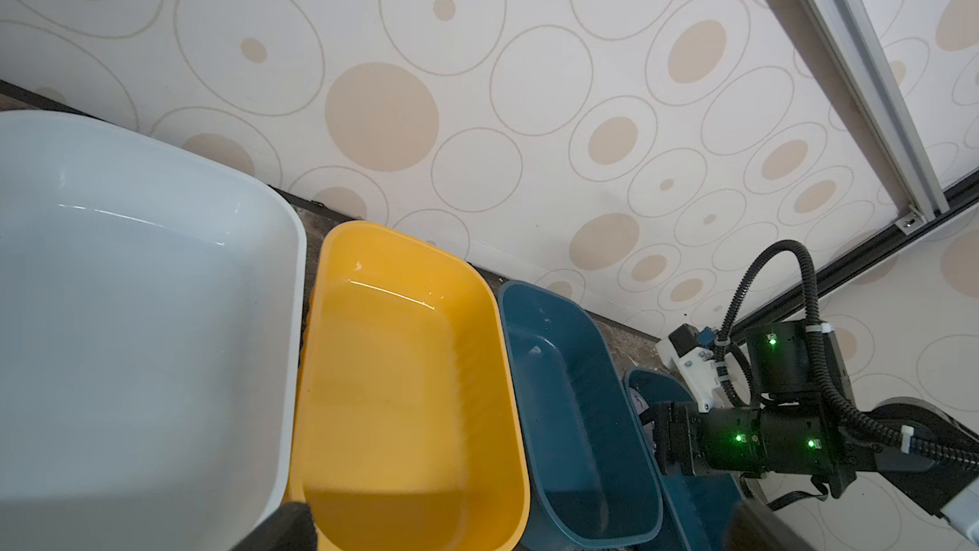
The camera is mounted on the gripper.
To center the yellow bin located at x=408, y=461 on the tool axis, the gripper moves 3.3 in to the left and 6.6 in down.
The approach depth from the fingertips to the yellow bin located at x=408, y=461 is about 6.7 in.
